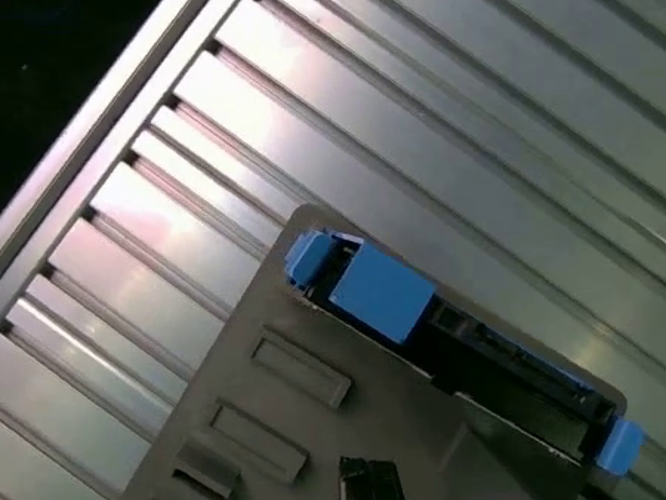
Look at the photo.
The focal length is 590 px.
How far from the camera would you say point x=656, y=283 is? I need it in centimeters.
~33.7 centimeters
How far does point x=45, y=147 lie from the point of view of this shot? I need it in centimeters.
~116.0 centimeters
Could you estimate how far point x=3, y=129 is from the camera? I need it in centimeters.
~115.8 centimeters
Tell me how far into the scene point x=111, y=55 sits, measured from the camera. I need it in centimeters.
~116.4 centimeters
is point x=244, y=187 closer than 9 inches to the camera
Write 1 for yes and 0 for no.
0
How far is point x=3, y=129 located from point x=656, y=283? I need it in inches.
~47.6 inches
